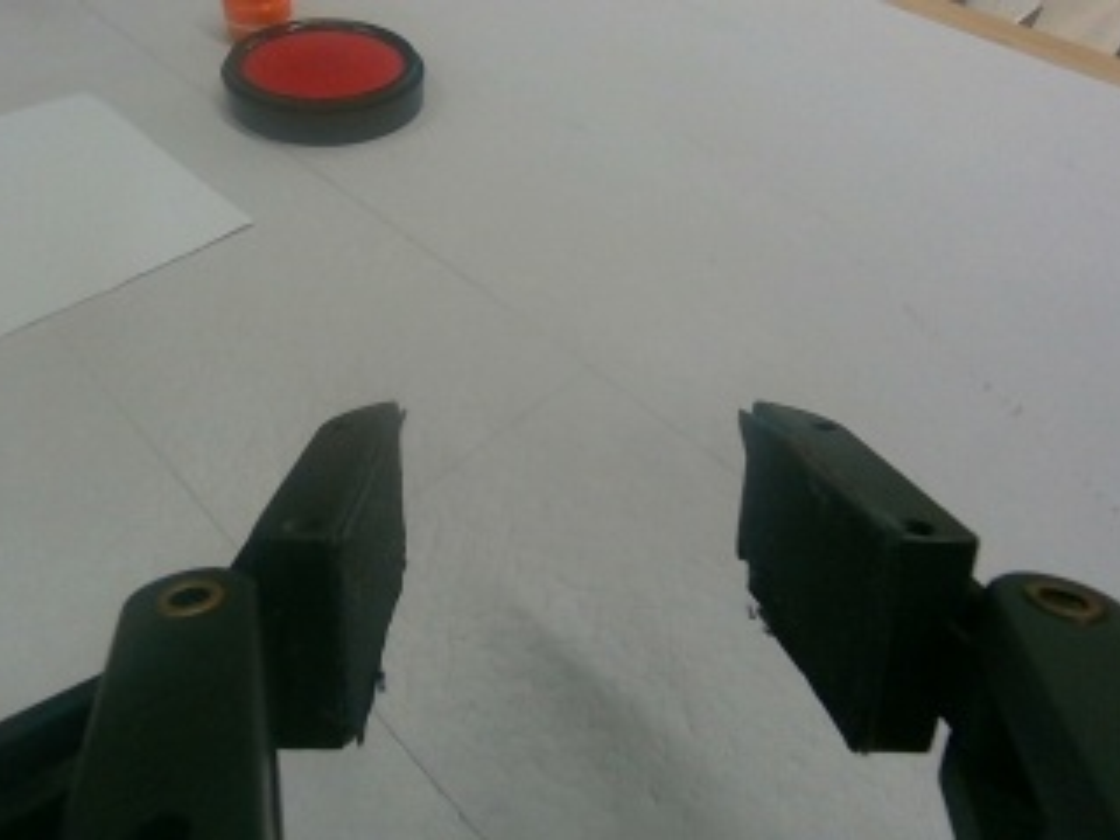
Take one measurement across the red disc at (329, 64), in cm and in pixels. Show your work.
Real span ≈ 5.5 cm
Edge pixels: (243, 64), (404, 64)
Span in pixels = 404 - 243 = 161 px
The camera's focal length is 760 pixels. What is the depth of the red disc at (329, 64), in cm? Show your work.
Distance = focal length · real span / span in pixels = 760 · 5.5 / 161 = 26.0 cm
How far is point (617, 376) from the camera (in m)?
0.189
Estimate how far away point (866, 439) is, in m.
0.181
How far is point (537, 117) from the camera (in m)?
0.272
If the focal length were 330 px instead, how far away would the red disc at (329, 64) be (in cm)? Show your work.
Distance = focal length · real span / span in pixels = 330 · 5.5 / 161 = 11.3 cm
